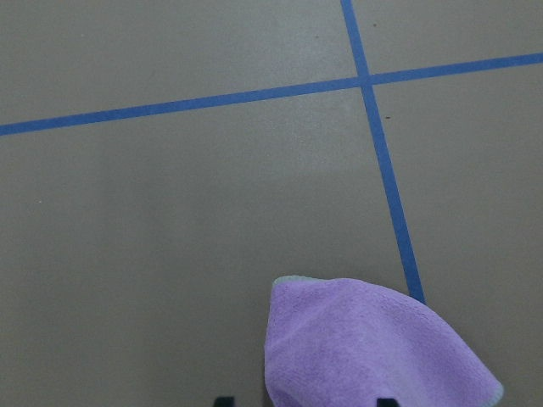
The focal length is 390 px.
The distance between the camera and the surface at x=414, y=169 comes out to 313 mm.
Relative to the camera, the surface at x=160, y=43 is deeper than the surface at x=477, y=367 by 115 mm.
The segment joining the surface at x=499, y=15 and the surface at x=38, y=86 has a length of 419 mm.
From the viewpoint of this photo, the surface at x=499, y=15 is 357 mm away.
